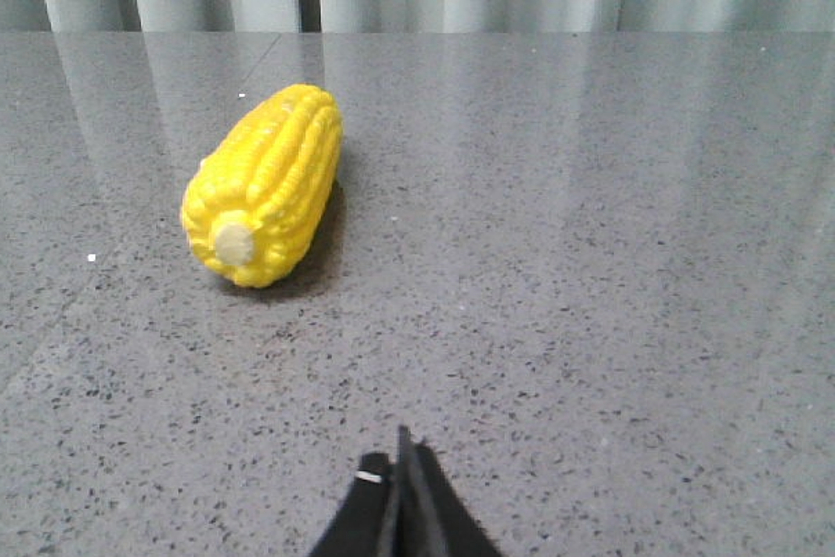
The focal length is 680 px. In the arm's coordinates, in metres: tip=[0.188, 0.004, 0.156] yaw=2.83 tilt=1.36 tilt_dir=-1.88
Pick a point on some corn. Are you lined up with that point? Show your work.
Corn: pixel (256, 199)
Spot straight below the gripper: below the image
Offset right in the image: about -0.049 m
Offset up in the image: about 0.141 m
Image right, in the arm's axes = (cos(yaw), sin(yaw)) = (cos(2.83), sin(2.83)) = (-0.952, 0.307)
Image up, in the arm's axes = (-sin(yaw), cos(yaw)) = (-0.307, -0.952)
Move = offset right * image right + offset up * image up = -0.049 * (-0.952, 0.307) + 0.141 * (-0.307, -0.952) = (0.003, -0.149) m
Goal = tip + move = (0.188, 0.004) + (0.003, -0.149) = (0.191, -0.145) m
Length of the move = sqrt(0.003^2 + (-0.149)^2) = 0.149 m
Lined up (within 0.02 m)? 0.149 >= 0.02, so no
